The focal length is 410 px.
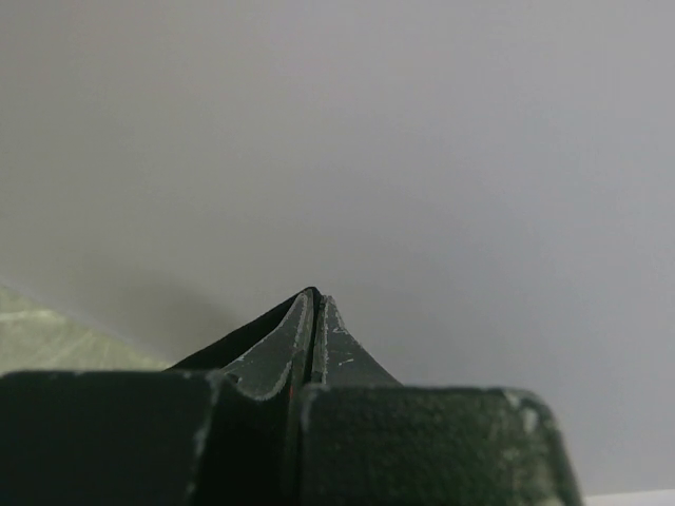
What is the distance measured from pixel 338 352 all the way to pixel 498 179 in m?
0.25

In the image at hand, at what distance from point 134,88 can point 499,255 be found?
307mm

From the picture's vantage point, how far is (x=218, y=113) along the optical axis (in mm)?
284

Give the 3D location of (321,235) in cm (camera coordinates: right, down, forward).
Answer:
(-1.3, -1.7, 35.7)

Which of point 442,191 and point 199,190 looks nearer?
point 442,191

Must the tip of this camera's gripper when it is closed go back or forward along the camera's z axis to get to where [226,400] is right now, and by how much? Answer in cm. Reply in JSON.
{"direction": "back", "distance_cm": 11.0}

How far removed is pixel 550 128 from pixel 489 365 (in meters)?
0.30

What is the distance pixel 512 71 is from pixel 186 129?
0.22 meters

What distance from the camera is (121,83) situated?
0.906ft

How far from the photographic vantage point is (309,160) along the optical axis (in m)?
0.30

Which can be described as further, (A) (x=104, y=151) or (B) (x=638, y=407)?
(B) (x=638, y=407)

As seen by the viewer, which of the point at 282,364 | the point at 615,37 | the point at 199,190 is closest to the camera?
the point at 282,364

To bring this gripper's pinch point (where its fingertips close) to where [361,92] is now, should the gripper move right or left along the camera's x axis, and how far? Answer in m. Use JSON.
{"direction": "right", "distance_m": 0.022}

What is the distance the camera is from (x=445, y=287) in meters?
0.39

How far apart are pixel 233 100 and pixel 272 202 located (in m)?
0.09

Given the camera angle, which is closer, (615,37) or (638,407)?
(615,37)

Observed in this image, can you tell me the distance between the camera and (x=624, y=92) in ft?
0.80

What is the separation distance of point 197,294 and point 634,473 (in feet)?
2.41

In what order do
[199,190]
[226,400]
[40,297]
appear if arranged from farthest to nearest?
[40,297]
[199,190]
[226,400]

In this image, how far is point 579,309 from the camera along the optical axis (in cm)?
38.8

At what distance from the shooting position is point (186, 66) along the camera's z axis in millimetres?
263

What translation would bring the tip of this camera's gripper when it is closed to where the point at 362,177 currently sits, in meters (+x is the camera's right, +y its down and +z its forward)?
(0.026, -0.076, 0.160)

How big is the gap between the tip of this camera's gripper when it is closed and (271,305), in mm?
297

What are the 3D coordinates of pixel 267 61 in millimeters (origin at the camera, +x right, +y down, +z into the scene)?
(-43, -121, 255)

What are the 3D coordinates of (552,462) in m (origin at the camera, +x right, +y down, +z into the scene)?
(0.016, 0.015, 0.030)

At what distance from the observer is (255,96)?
0.894ft

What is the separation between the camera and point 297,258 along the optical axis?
0.38 metres
